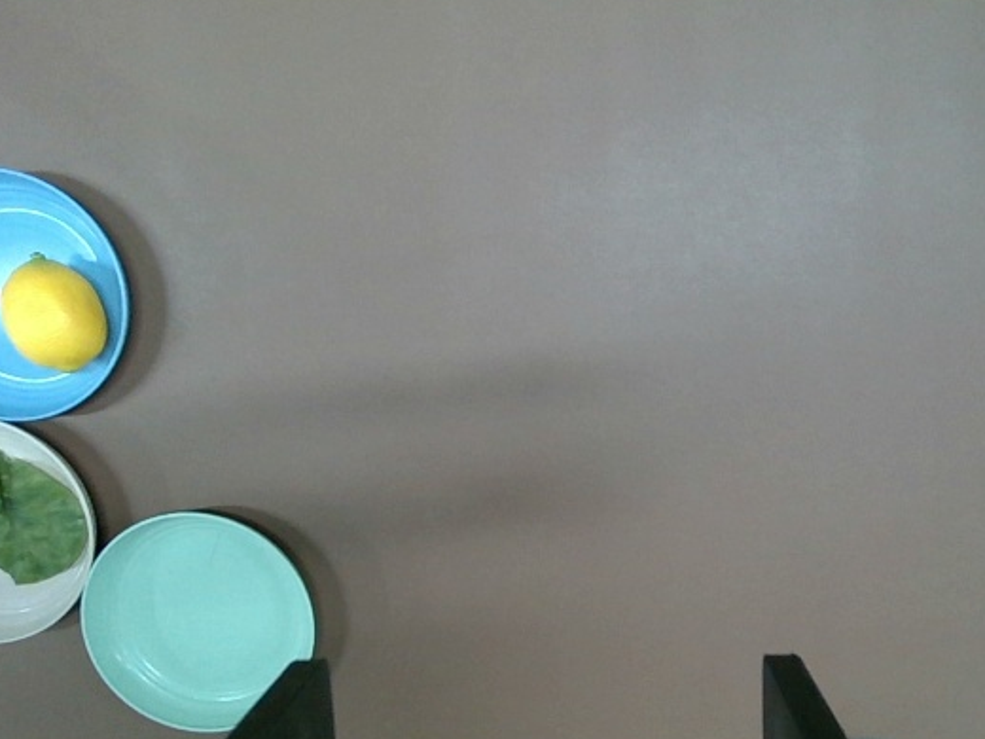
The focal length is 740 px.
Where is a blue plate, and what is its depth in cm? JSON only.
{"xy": [35, 216], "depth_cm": 57.5}
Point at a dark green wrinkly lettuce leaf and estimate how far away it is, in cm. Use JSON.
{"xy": [35, 518], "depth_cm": 61.3}
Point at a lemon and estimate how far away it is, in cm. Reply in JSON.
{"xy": [52, 309], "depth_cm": 54.5}
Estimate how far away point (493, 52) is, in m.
0.554
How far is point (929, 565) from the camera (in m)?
0.618
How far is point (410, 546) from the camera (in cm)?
62.5
